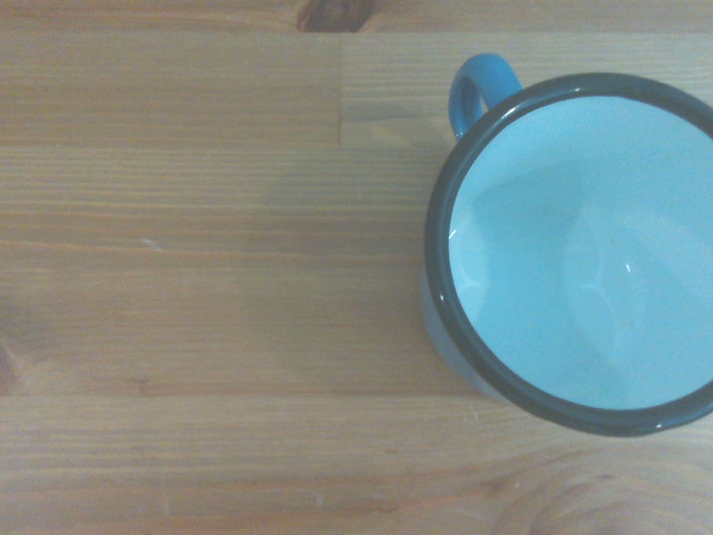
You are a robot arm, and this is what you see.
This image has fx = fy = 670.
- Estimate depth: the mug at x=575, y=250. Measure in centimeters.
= 23.9
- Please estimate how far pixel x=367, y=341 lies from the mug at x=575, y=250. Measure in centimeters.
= 8.0
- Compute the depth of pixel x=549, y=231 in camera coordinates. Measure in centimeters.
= 24.0
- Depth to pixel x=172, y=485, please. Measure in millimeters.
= 232
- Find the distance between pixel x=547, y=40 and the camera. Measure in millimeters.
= 261
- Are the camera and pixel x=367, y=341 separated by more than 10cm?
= Yes.
